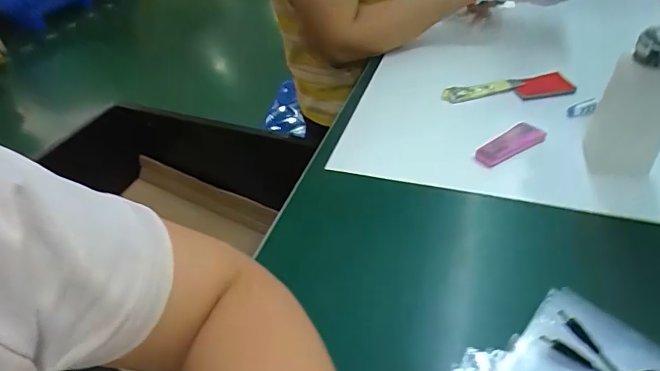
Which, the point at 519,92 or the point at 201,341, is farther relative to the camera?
the point at 519,92

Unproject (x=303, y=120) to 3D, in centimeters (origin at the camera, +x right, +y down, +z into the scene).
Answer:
(-5.9, -14.5, 97.4)

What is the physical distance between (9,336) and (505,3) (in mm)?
731

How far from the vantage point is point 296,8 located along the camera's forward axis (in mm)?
687

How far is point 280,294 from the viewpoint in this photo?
0.266 m

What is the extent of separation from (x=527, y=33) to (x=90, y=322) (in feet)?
2.578

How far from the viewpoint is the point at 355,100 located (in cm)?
53.9

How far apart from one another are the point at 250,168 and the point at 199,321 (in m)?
0.527

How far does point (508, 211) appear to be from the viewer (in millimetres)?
422

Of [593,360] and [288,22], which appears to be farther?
[288,22]

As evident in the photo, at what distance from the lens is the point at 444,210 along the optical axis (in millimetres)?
445

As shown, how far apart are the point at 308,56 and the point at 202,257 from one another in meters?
0.565

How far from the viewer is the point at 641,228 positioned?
0.387 meters

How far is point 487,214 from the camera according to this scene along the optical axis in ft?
1.413

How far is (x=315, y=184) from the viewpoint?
0.484m

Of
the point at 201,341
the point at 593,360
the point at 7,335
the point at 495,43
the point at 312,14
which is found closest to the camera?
the point at 7,335

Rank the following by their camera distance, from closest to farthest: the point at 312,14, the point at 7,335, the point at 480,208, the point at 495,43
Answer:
the point at 7,335 < the point at 480,208 < the point at 312,14 < the point at 495,43

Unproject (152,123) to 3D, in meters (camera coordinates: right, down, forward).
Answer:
(-0.325, -0.114, 0.811)

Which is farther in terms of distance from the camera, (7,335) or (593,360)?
(593,360)

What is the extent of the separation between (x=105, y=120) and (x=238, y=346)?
71.7 centimetres

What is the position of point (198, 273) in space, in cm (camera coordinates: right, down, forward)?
(-7.8, 5.2, 25.9)

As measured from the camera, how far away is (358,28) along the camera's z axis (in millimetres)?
602

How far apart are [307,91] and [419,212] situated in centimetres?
44.3
